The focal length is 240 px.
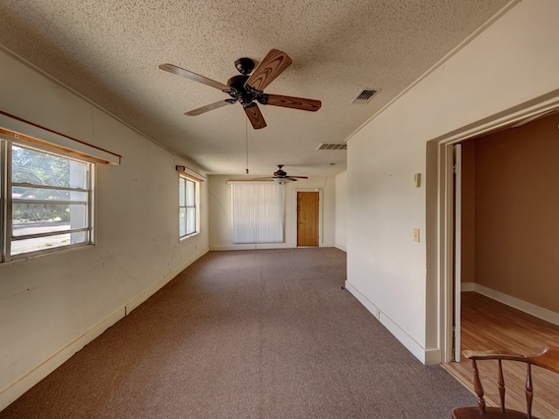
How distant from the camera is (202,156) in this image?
4.98m

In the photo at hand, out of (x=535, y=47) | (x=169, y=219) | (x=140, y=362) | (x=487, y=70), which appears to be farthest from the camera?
(x=169, y=219)

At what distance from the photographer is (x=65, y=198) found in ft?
7.38

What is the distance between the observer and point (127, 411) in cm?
156

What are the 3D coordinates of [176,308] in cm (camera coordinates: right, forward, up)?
(-135, 318, -131)

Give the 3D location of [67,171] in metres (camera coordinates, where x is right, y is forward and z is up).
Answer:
(-1.96, 2.26, 0.35)

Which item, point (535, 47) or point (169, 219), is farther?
point (169, 219)

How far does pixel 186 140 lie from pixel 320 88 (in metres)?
2.46

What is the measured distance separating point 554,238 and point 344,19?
3419 millimetres

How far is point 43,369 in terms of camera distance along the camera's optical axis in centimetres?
190

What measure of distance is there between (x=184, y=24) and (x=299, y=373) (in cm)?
253

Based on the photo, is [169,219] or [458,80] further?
[169,219]

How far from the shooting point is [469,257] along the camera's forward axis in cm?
363

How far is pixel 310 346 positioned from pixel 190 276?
125 inches

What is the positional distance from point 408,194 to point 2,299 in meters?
3.16

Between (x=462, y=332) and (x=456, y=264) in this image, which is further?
(x=462, y=332)

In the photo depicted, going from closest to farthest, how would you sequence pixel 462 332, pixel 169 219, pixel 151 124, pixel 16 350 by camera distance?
pixel 16 350, pixel 462 332, pixel 151 124, pixel 169 219

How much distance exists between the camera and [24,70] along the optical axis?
1772mm

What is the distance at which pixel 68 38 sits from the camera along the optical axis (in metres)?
1.53

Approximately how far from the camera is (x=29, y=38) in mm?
1532

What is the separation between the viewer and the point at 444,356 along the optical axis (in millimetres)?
1948

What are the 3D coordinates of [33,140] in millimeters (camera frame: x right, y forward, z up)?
(-1810, 1811, 512)

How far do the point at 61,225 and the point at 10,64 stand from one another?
1.26m
